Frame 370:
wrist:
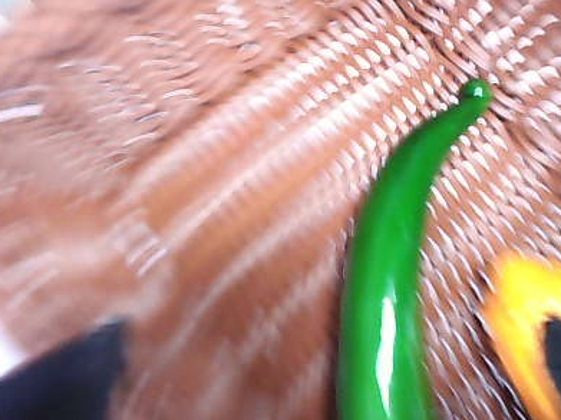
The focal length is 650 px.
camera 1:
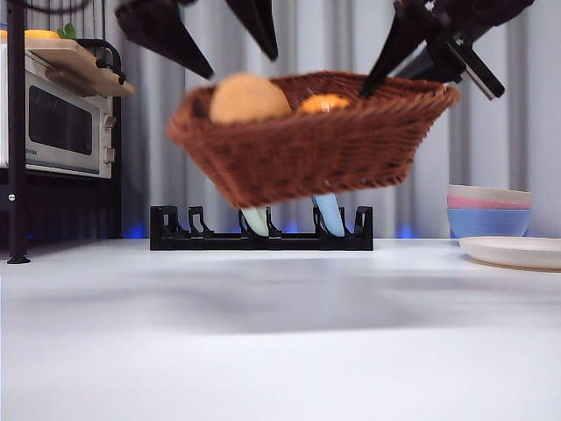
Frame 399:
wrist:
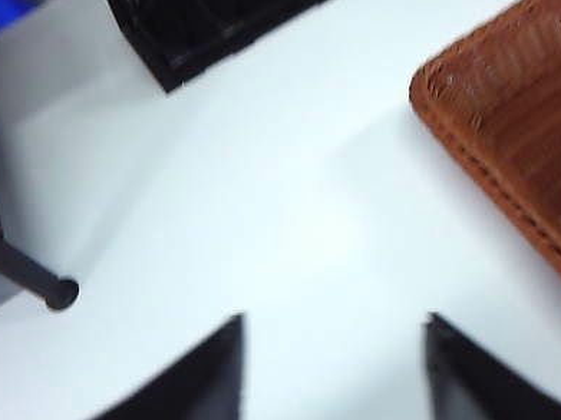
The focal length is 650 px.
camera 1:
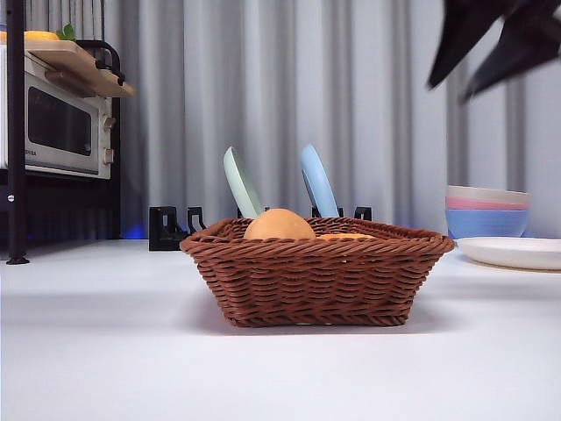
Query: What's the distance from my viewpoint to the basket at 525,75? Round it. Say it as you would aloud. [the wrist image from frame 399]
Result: Forty-nine centimetres
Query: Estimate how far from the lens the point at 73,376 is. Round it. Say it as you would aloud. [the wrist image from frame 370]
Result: Eleven centimetres
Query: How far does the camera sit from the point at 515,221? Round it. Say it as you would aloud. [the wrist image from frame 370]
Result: Twenty-five centimetres
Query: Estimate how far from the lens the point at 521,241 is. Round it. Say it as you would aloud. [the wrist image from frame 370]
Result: Twenty-five centimetres
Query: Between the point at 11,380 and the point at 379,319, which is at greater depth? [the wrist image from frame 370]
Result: The point at 379,319
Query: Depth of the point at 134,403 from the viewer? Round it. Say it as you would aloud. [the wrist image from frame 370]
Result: Twenty-two centimetres
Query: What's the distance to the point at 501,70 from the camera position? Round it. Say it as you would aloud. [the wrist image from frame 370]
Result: Twenty-five centimetres
